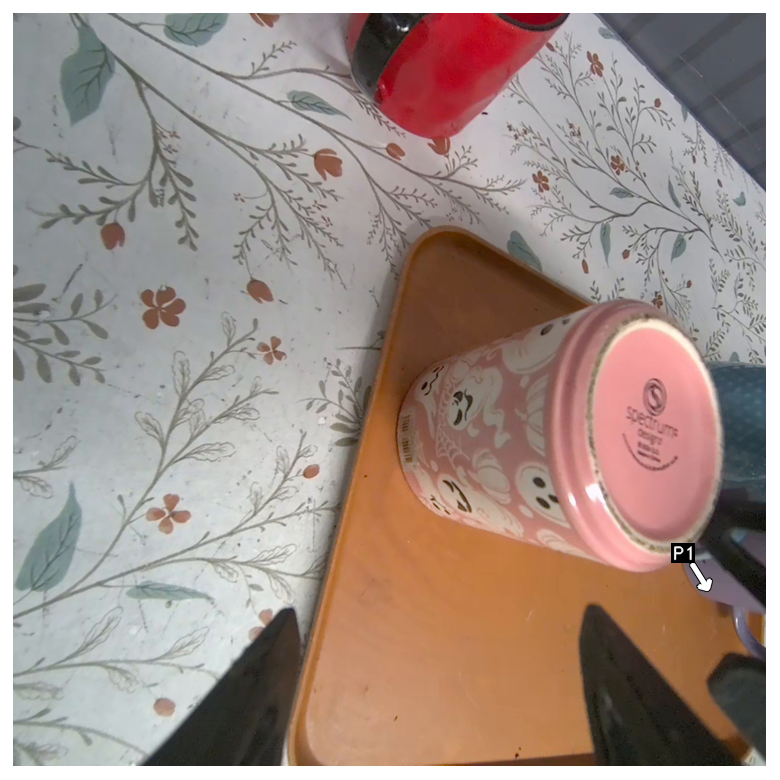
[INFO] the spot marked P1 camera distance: 32 centimeters.
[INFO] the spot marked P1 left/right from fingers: 20 centimeters right.
